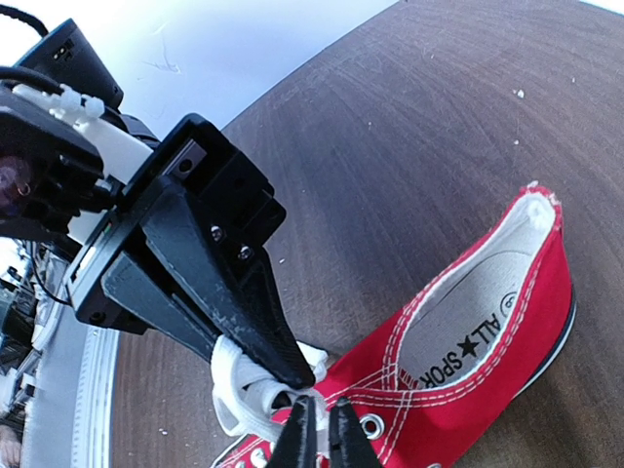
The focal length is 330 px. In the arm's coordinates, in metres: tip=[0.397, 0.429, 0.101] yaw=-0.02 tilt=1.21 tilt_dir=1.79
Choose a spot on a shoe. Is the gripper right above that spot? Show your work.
Shoe: at (434, 375)
Going straight down, the gripper lands at: (322, 409)
Offset right in the picture ≈ 0.022 m
Offset up in the picture ≈ 0.020 m
Picture right, in the arm's axes = (cos(yaw), sin(yaw)) = (cos(-0.02), sin(-0.02)) = (1.000, -0.020)
Picture up, in the arm's axes = (-sin(yaw), cos(yaw)) = (0.020, 1.000)
Move = offset right × picture right + offset up × picture up = 0.022 × (1.000, -0.020) + 0.020 × (0.020, 1.000) = (0.022, 0.020) m
Goal = tip + move = (0.397, 0.429) + (0.022, 0.020) = (0.419, 0.449) m
Distance to move = √(0.022² + 0.020²) = 0.030 m
Lined up (within 0.02 m)? 0.030 ≥ 0.02, so no
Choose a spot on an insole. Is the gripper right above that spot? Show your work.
Insole: at (455, 331)
Going straight down, the gripper lands at: (322, 409)
Offset right in the picture ≈ 0.036 m
Offset up in the picture ≈ 0.039 m
Picture right, in the arm's axes = (cos(yaw), sin(yaw)) = (cos(-0.02), sin(-0.02)) = (1.000, -0.020)
Picture up, in the arm's axes = (-sin(yaw), cos(yaw)) = (0.020, 1.000)
Move = offset right × picture right + offset up × picture up = 0.036 × (1.000, -0.020) + 0.039 × (0.020, 1.000) = (0.037, 0.038) m
Goal = tip + move = (0.397, 0.429) + (0.037, 0.038) = (0.434, 0.467) m
Distance to move = √(0.037² + 0.038²) = 0.053 m
Lined up (within 0.02 m)? 0.053 ≥ 0.02, so no
